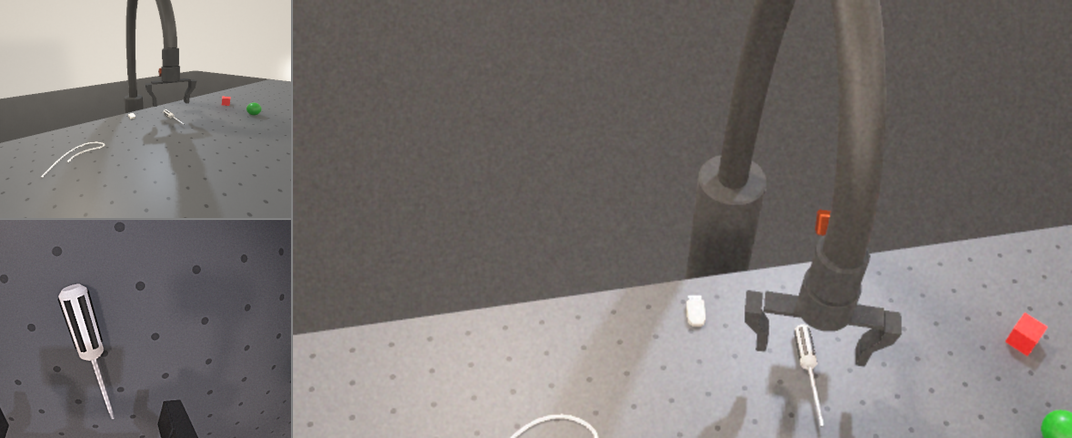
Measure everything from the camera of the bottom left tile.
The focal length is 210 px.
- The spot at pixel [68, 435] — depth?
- about 0.200 m
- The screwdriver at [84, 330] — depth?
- about 0.128 m
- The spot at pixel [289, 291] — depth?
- about 0.166 m
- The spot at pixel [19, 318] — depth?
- about 0.132 m
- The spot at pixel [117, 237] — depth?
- about 0.124 m
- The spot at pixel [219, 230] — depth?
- about 0.132 m
